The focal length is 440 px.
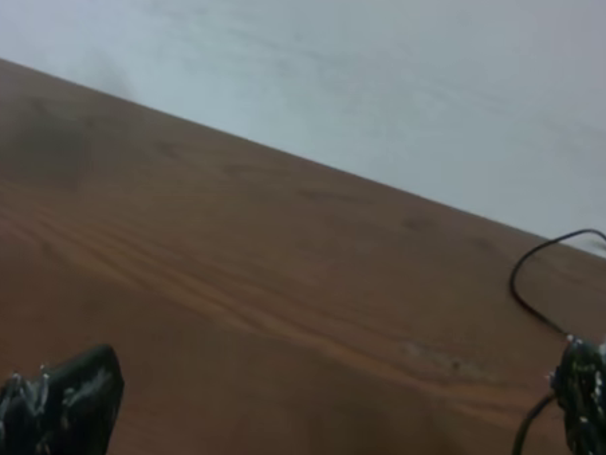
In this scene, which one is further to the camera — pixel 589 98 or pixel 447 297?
pixel 589 98

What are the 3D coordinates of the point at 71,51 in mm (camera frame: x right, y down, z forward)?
(-351, -267, 680)

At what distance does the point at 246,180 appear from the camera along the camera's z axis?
54.2 cm

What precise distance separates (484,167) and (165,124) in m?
0.453

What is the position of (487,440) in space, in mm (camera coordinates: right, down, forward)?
(126, 146, 288)

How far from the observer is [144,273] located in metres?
0.367

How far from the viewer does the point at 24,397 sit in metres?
0.073

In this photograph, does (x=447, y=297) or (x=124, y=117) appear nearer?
(x=447, y=297)

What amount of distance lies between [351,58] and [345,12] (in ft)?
0.178

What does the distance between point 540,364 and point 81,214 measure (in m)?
0.438

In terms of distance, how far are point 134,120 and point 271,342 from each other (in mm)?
442

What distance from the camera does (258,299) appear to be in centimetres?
36.6

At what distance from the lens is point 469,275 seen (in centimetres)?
46.2

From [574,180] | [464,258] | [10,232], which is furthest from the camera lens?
[574,180]

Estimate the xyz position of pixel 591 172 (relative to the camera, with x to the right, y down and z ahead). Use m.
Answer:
(0.371, -0.071, 0.532)

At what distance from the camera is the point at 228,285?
0.374 meters

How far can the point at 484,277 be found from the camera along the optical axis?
46.5cm

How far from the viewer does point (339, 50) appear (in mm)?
560

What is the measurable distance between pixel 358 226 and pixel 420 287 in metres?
0.112

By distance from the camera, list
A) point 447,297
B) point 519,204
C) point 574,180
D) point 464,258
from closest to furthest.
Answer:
point 447,297 → point 464,258 → point 574,180 → point 519,204

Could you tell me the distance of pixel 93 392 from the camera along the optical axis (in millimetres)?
86

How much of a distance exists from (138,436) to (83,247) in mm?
187

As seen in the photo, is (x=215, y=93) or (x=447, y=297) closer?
(x=447, y=297)
